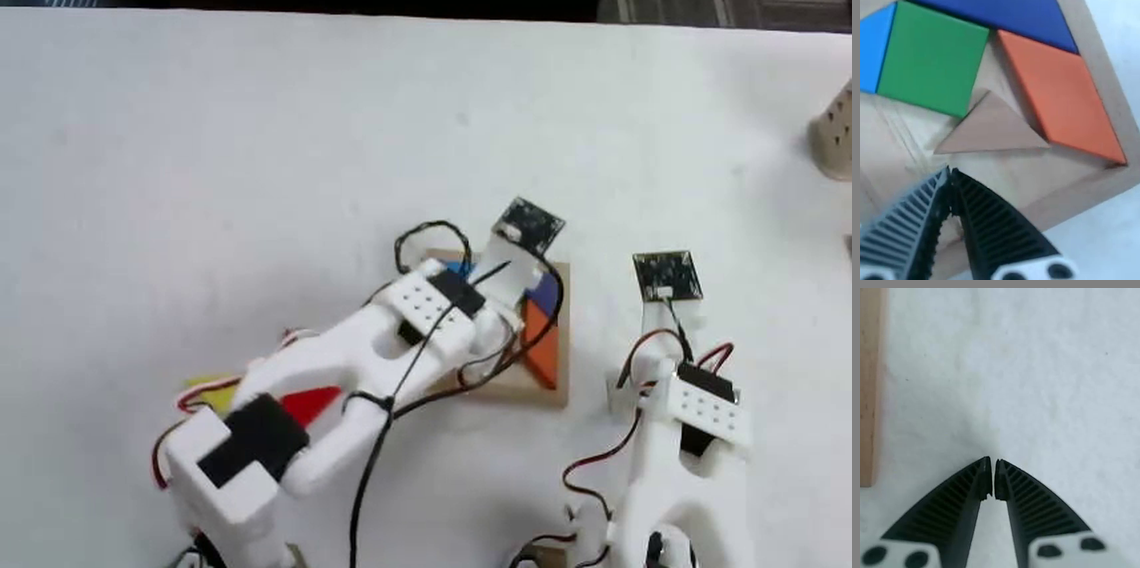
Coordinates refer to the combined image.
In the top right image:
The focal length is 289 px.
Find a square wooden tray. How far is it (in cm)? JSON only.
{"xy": [1113, 100], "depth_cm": 11.9}
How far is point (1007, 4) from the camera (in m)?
0.108
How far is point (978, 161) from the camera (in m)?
0.129
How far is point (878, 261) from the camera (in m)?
0.080
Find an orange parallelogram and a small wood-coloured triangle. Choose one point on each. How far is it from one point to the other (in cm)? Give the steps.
Orange parallelogram: at (1060, 95), depth ~ 11.6 cm
Small wood-coloured triangle: at (992, 129), depth ~ 11.7 cm
Gap across the image ~ 3.0 cm
Depth gap = 11.7 - 11.6 = 0.1 cm
Total distance = sqrt(gap across the image**2 + depth gap**2) = sqrt(3.0**2 + 0.1**2) = 3.0 cm
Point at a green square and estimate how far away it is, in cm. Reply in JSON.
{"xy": [932, 59], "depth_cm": 11.1}
